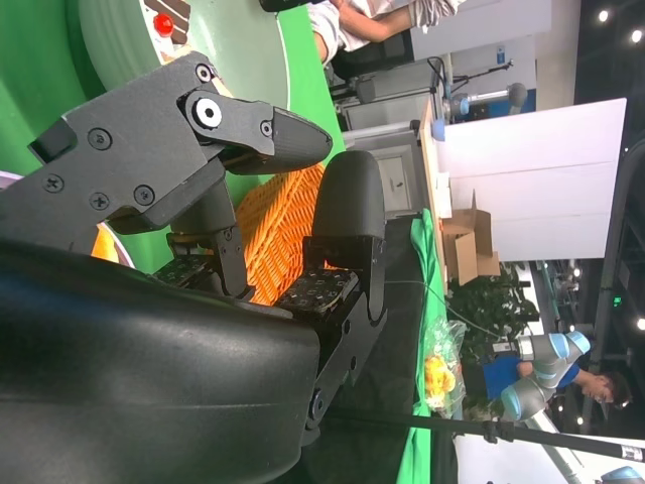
Can you tell me which is farther away, the surface at [396, 197] or the surface at [536, 281]?
[1] the surface at [536, 281]
[2] the surface at [396, 197]
=> 1
Based on this photo, what's the distance between the surface at [552, 341] and the surface at [415, 142]?
[1] 2.53 m
[2] 4.14 m
[3] 1.54 m
=> 3
Order the surface at [552, 341] and the surface at [405, 150] by distance to the camera: which is closest?
[1] the surface at [552, 341]
[2] the surface at [405, 150]
=> 1
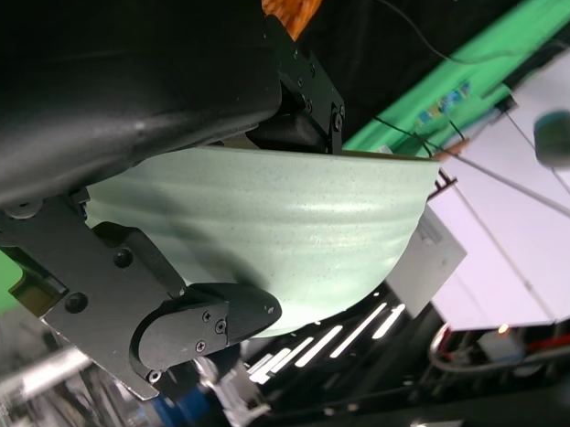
Can you tell me which is farther away, the surface at [535, 376] or the bowl at pixel [283, 229]?
[1] the surface at [535, 376]
[2] the bowl at pixel [283, 229]
=> 1
Based on this photo, what's the distance between the bowl at pixel [283, 229] and the surface at [468, 412]?
[1] 4.78 m
[2] 7.71 m
=> 1
Order the surface at [468, 412] and the surface at [15, 377] by distance to the camera: which is closest?
[1] the surface at [468, 412]
[2] the surface at [15, 377]
=> 2
